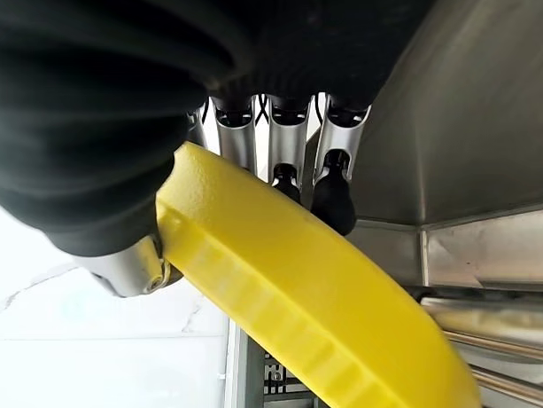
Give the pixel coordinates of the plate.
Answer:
(290, 299)

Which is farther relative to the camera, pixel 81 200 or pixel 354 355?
pixel 354 355

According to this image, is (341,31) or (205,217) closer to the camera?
(341,31)

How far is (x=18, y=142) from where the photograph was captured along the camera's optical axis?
0.040m

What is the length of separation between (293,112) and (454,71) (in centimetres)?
8.2

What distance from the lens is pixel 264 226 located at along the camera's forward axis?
89 mm

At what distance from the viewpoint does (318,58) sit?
0.075 meters

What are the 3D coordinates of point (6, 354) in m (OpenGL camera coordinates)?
(-0.350, -0.198, -0.344)

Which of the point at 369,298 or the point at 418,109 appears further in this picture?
the point at 418,109

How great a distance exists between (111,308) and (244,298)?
15.39 inches

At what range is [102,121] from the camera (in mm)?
45

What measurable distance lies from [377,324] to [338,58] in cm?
7.8

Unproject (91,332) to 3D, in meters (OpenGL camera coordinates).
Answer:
(-0.252, -0.180, -0.376)

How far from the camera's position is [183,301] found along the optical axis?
41.6cm

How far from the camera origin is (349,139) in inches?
5.37

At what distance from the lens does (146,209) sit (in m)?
0.070

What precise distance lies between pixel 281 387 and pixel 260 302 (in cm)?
24.0

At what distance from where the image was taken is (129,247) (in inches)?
2.93
